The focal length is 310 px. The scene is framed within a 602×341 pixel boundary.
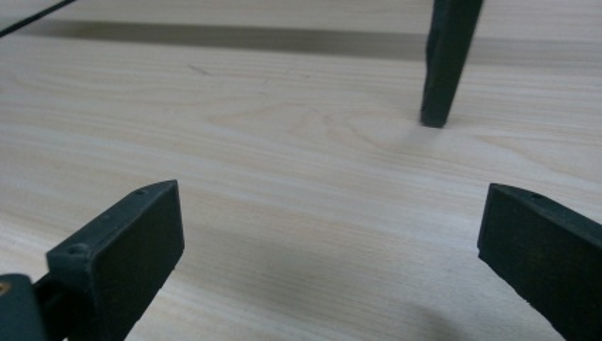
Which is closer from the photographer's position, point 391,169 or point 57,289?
point 57,289

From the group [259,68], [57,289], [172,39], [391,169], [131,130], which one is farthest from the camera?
[172,39]

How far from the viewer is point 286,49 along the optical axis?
34.4 cm

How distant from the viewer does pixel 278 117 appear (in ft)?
0.86

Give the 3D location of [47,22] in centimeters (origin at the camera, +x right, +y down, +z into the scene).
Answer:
(-39.5, -23.4, 47.9)

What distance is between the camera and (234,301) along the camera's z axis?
0.16 meters

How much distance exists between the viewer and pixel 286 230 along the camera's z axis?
189mm

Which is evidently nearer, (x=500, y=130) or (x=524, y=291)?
(x=524, y=291)

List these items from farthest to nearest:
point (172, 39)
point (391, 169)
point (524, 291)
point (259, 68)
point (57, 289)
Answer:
point (172, 39) > point (259, 68) > point (391, 169) > point (524, 291) > point (57, 289)

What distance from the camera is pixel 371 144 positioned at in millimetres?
232

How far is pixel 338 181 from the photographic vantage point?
21.1cm

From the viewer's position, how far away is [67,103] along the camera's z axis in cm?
30.7

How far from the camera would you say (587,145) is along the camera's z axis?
212 millimetres

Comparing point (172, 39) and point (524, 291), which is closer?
point (524, 291)

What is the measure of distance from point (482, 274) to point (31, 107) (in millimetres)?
411

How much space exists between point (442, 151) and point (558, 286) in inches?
6.29

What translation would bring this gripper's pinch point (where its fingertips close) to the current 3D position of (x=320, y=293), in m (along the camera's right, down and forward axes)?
(0.002, 0.056, 0.049)

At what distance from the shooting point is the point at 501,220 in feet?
0.28

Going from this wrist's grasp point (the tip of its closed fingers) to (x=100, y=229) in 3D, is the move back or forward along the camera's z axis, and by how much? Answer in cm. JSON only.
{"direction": "back", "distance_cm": 4.7}

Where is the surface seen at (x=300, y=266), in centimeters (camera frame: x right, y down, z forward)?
(0.0, 5.3, 17.3)

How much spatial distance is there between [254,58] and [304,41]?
0.06 m

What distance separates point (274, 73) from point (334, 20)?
131mm

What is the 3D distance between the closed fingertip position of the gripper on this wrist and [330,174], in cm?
10.4

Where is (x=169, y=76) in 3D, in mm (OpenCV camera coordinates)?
(-139, -102, 327)

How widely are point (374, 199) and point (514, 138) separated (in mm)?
118

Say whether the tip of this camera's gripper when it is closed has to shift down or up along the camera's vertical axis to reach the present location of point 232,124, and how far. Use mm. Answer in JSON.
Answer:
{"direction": "up", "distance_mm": 48}

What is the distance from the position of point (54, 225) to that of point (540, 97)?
0.38 m
